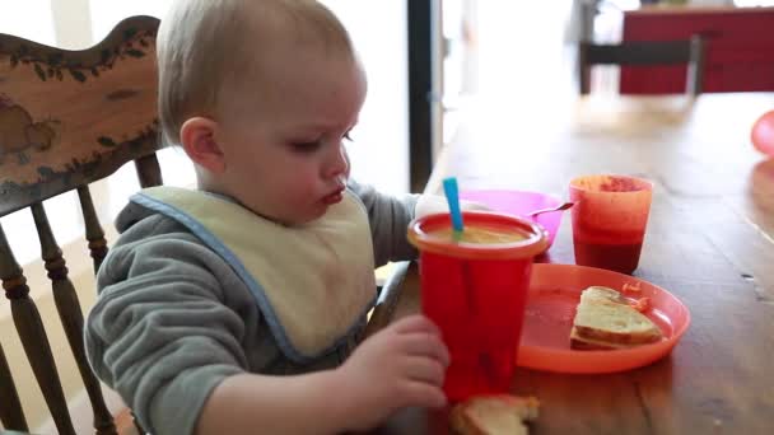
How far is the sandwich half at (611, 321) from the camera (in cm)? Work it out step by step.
Edge pixels: (570, 333), (663, 333)
True size across the view ≈ 8.5 cm
Apparent size = 663 − 570 = 93 px
Focal length ≈ 680 px
Depth = focal length × true size / apparent size = 680 × 8.5 / 93 = 62.2 cm
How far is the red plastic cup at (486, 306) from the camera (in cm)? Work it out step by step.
Edge pixels: (471, 210), (471, 396)
True size across the view ≈ 14.6 cm
Apparent size = 396 − 210 = 186 px
Depth = focal length × true size / apparent size = 680 × 14.6 / 186 = 53.4 cm
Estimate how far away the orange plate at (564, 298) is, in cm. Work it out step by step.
Edge pixels: (524, 320), (690, 320)
True size across the view ≈ 16.9 cm
Apparent size = 690 − 524 = 166 px
Depth = focal length × true size / apparent size = 680 × 16.9 / 166 = 69.2 cm
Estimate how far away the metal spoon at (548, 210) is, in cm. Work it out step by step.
Edge pixels: (529, 216), (574, 204)
True size across the view ≈ 5.7 cm
Apparent size = √((574 − 529)² + (216 − 204)²) = 47 px
Depth = focal length × true size / apparent size = 680 × 5.7 / 47 = 82.5 cm
